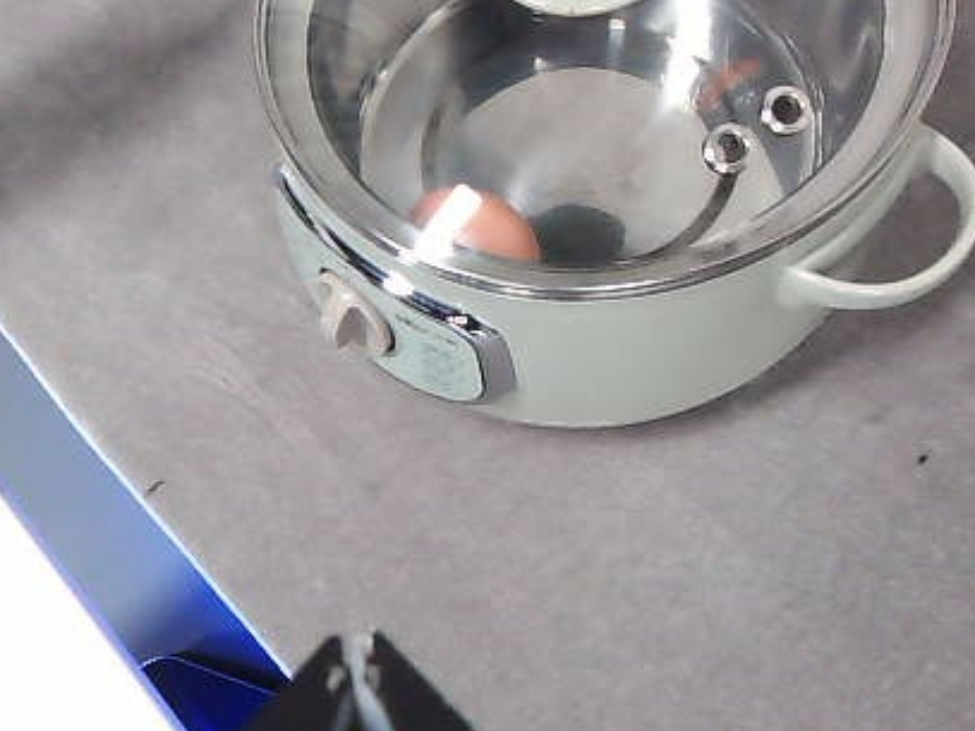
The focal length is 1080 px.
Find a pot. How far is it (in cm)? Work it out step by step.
Position in the image: (626, 351)
Edge pixels: (279, 156), (969, 156)
Size in the image = 969 - 279 = 690 px
Actual size: about 23.0 cm
Depth = focal length * actual size / size in the image = 1080 * 23.0 / 690 = 36.0 cm
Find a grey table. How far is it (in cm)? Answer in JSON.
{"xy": [724, 626], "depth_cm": 43.5}
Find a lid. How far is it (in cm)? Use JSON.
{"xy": [602, 75], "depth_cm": 48.3}
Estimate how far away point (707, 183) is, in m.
0.457
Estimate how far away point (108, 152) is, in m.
0.561
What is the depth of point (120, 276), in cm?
53.4
